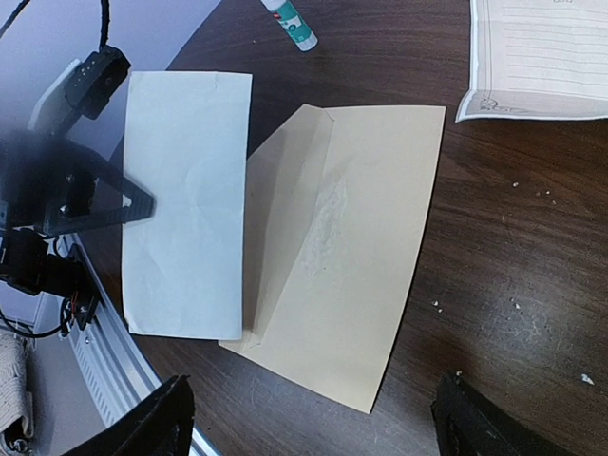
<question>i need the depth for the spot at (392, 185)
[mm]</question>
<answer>217 mm</answer>
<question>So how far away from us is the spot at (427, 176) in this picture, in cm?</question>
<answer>20.6 cm</answer>
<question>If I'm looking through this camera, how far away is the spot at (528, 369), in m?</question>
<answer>0.134 m</answer>
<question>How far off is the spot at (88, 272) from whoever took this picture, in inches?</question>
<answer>16.7 in</answer>
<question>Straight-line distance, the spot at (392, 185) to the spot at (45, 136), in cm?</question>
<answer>23.8 cm</answer>
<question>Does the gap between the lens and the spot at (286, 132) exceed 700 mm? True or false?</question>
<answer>false</answer>
